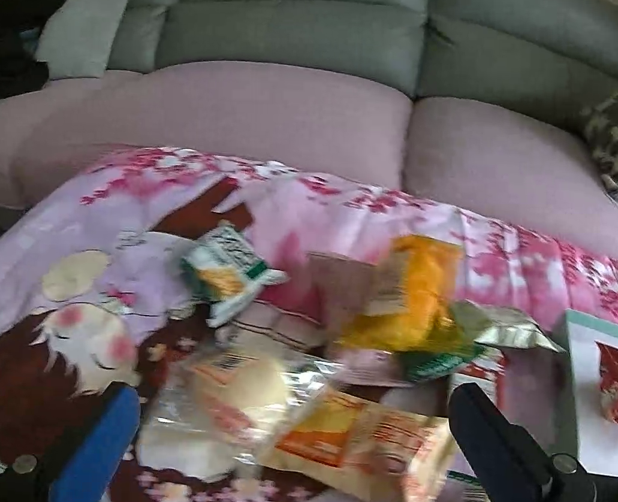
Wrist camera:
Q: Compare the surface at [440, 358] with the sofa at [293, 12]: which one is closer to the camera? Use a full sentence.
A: Weighing the surface at [440, 358] against the sofa at [293, 12] for camera distance, the nearer is the surface at [440, 358].
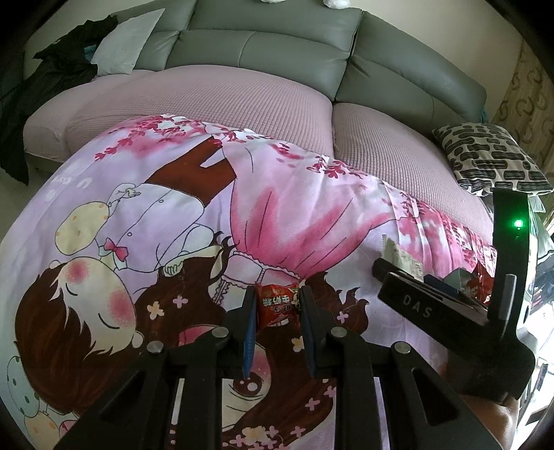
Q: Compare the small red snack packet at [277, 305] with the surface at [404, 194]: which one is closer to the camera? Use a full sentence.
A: Weighing the small red snack packet at [277, 305] against the surface at [404, 194] for camera distance, the nearer is the small red snack packet at [277, 305].
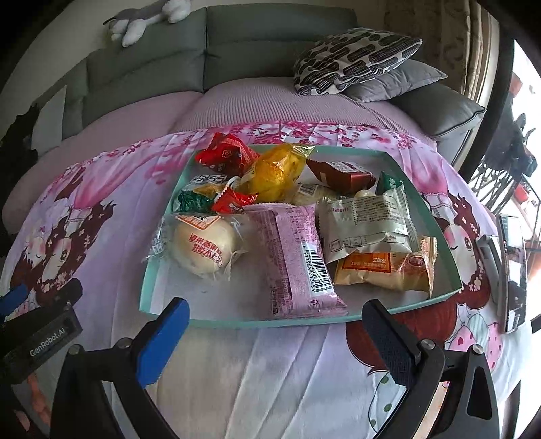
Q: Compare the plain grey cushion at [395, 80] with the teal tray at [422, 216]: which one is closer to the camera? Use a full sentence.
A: Weighing the plain grey cushion at [395, 80] against the teal tray at [422, 216] for camera distance, the nearer is the teal tray.
